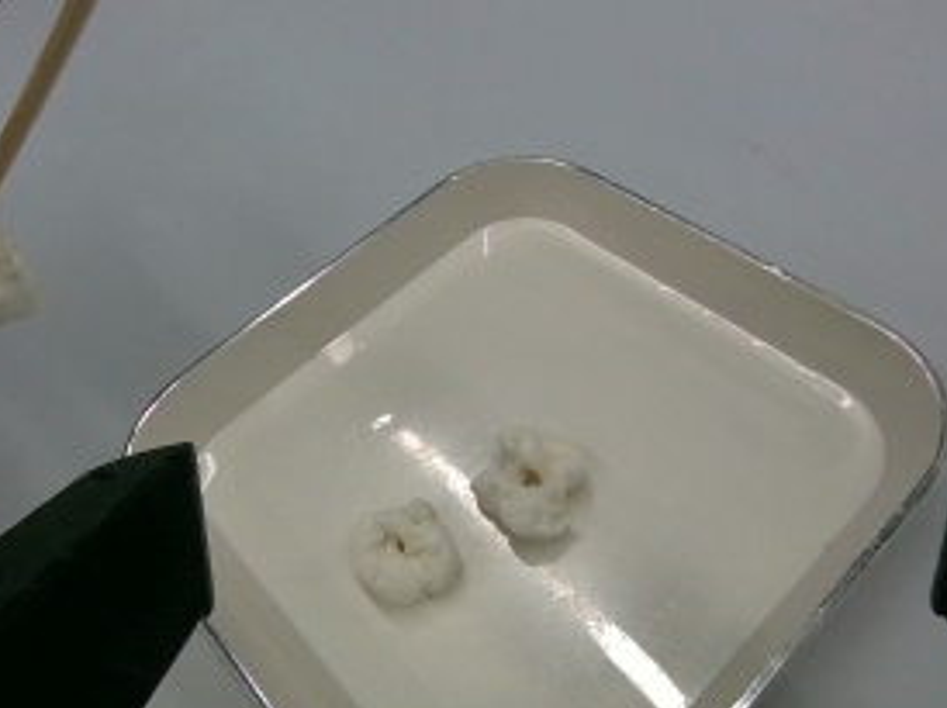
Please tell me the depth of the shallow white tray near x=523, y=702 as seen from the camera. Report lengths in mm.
150 mm
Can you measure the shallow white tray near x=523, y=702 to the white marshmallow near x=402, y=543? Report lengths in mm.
42 mm
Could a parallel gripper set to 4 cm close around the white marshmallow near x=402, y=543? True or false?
true
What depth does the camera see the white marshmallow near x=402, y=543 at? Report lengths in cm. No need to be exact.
16 cm
